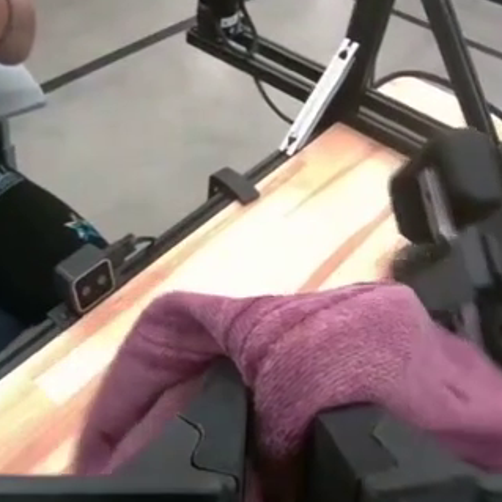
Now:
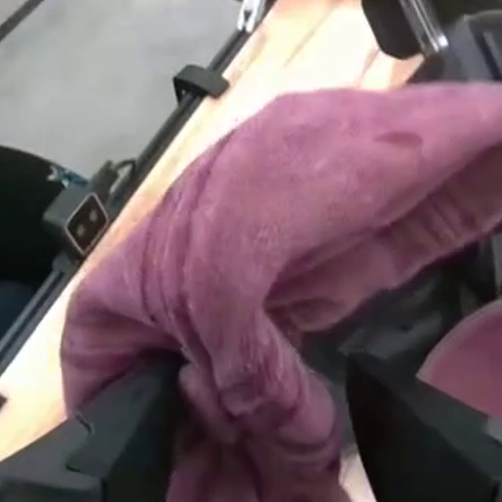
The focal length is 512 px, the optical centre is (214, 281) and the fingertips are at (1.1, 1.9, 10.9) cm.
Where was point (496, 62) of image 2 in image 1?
[496, 267]
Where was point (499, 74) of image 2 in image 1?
[497, 279]
